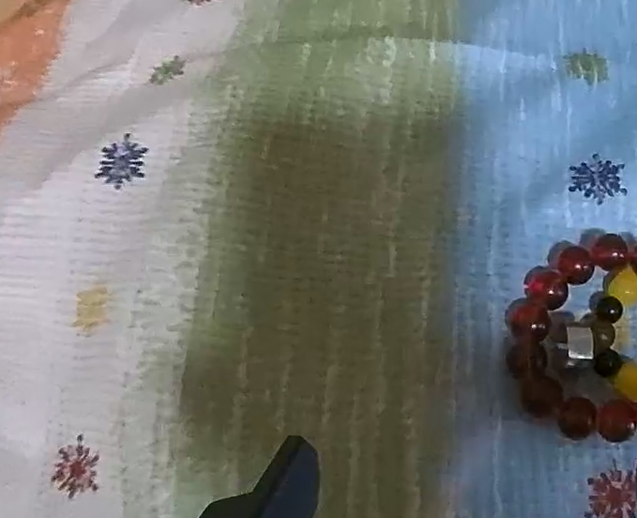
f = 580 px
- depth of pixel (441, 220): 7.9 inches
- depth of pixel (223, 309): 7.8 inches
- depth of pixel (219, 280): 8.0 inches
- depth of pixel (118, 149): 9.2 inches
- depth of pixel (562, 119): 8.2 inches
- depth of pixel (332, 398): 7.1 inches
